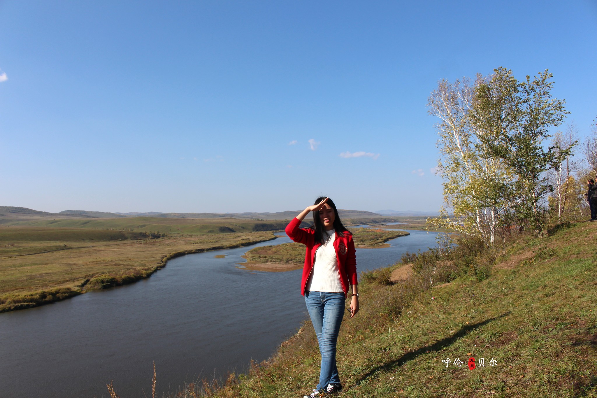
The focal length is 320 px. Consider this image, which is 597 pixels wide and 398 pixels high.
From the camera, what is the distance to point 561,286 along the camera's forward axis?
6.74 meters

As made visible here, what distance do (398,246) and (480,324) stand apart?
54.5 m

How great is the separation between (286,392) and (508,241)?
43.5 feet

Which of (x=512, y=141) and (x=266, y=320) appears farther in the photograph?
(x=266, y=320)

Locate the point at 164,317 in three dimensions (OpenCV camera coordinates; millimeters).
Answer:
(-9490, 8445, 22828)

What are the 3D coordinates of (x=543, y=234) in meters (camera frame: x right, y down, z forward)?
(9.69, 1.42, 12.73)

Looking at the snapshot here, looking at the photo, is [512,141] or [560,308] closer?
[560,308]

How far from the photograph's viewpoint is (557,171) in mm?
18016

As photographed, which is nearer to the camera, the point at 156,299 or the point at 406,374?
the point at 406,374

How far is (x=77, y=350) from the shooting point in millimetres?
17922

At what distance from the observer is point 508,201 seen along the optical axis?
14297 mm

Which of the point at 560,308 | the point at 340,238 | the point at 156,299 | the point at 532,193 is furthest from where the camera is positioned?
the point at 156,299

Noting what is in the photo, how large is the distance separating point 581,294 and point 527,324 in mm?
1614

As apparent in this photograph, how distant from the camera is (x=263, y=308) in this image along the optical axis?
23.9 metres

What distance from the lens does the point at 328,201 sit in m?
4.15

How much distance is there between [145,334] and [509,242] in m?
20.6

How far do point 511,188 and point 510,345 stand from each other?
11.7m

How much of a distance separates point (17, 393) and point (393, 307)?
16.5 metres

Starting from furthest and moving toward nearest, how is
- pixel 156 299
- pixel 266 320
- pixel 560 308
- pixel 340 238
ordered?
pixel 156 299 → pixel 266 320 → pixel 560 308 → pixel 340 238

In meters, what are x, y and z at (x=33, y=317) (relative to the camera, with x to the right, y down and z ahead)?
(-19.91, 8.93, 24.20)

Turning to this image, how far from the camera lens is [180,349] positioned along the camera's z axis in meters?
17.2

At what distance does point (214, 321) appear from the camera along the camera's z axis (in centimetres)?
2164

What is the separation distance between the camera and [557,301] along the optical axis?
5.92 metres
